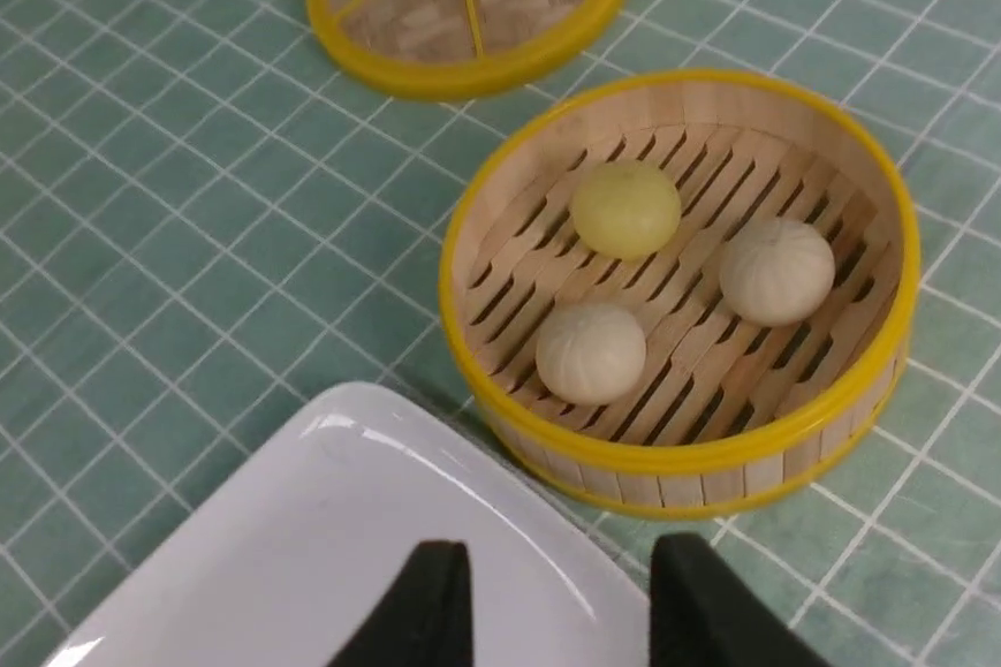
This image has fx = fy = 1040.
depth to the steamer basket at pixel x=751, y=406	496 millimeters
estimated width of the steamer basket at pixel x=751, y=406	221 millimeters
